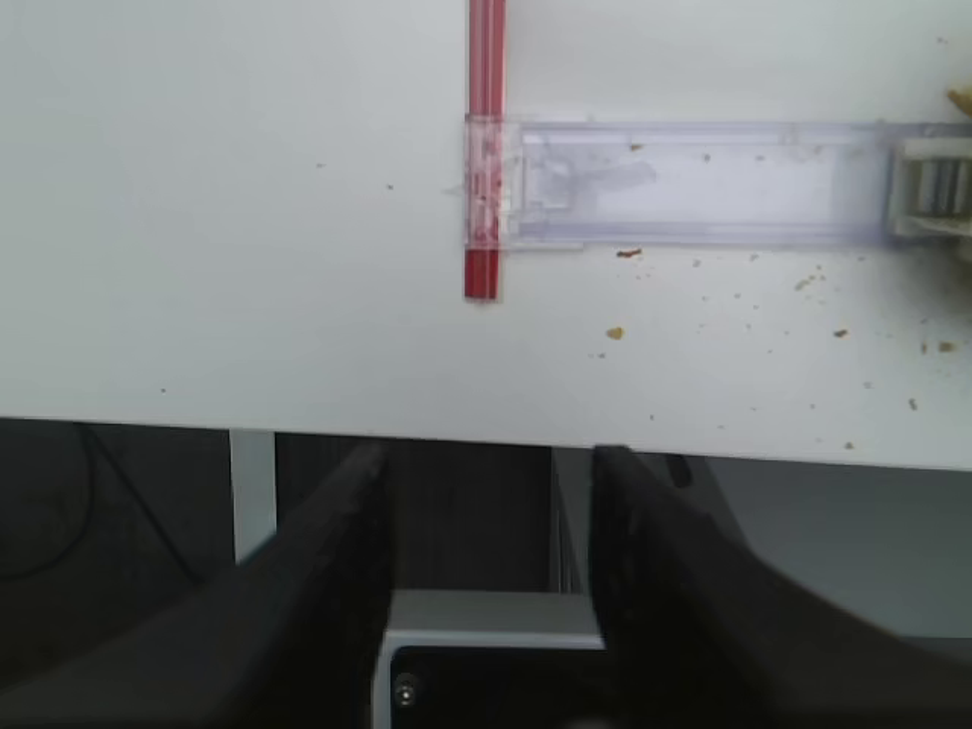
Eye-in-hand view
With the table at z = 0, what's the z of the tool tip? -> 4.6 inches
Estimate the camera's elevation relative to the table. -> 9.0 inches
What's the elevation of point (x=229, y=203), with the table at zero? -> 0.0 inches
